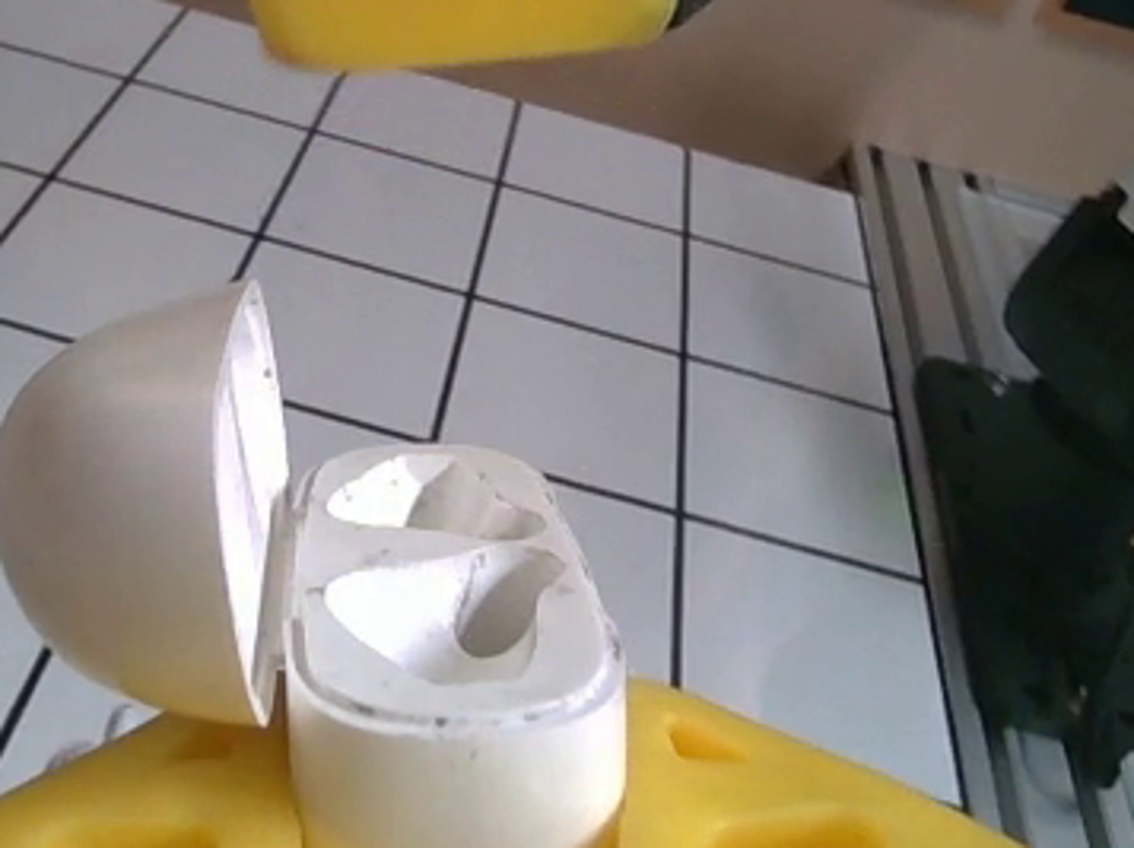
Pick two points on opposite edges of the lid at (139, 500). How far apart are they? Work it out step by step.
Actual size: about 2.2 cm
Edges: (139, 319), (139, 697)
Size in the image = 697 - 319 = 378 px
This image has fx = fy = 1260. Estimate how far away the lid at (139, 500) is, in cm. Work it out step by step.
Depth = focal length * actual size / size in the image = 1260 * 2.2 / 378 = 7.3 cm
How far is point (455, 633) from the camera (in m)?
0.082
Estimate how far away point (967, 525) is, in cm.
50.7
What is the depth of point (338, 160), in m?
0.637
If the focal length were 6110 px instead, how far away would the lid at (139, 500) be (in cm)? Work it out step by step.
Depth = focal length * actual size / size in the image = 6110 * 2.2 / 378 = 35.6 cm
